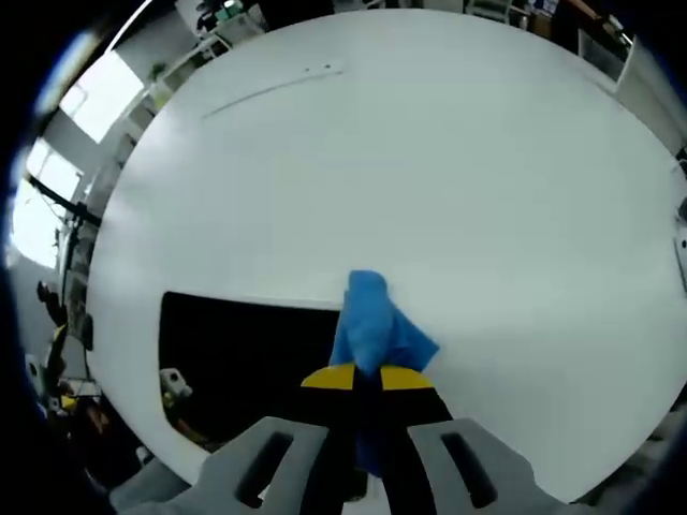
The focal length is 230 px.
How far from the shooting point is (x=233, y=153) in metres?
0.220

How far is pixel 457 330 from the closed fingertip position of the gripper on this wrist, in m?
0.055

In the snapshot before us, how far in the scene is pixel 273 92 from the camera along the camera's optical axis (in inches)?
9.92

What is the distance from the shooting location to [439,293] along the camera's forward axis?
0.140 metres

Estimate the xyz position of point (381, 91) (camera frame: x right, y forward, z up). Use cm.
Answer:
(2.9, 20.8, 19.9)

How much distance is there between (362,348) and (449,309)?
0.221 feet

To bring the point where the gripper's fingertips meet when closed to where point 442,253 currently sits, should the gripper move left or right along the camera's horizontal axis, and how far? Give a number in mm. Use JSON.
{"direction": "right", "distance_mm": 47}

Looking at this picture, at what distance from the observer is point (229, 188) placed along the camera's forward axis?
20.2 centimetres

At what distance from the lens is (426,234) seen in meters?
0.152

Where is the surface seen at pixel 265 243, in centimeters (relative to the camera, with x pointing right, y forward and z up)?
(-7.4, 17.3, 1.6)

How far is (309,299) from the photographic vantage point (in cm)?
15.3

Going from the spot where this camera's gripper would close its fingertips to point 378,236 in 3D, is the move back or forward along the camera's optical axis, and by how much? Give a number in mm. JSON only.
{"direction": "forward", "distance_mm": 30}

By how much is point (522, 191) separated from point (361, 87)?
216 mm

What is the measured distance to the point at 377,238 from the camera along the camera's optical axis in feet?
0.517

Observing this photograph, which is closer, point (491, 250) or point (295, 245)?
point (491, 250)

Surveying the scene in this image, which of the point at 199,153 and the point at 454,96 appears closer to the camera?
the point at 454,96

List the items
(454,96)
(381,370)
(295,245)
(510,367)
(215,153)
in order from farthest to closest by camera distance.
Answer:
(215,153) → (454,96) → (295,245) → (510,367) → (381,370)

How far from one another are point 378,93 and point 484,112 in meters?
0.122

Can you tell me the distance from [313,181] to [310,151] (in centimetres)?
3.9

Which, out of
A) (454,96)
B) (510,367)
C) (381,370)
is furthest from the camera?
(454,96)

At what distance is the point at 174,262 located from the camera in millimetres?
192

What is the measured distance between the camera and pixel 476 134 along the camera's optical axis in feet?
0.560

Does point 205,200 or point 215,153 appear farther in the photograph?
point 215,153

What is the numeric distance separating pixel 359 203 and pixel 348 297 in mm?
77

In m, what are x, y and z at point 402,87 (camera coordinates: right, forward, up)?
(0.054, 0.206, 0.208)

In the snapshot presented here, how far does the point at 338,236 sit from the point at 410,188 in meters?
0.067

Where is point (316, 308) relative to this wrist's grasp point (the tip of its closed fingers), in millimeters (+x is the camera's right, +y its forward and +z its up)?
(-38, 20, 24)
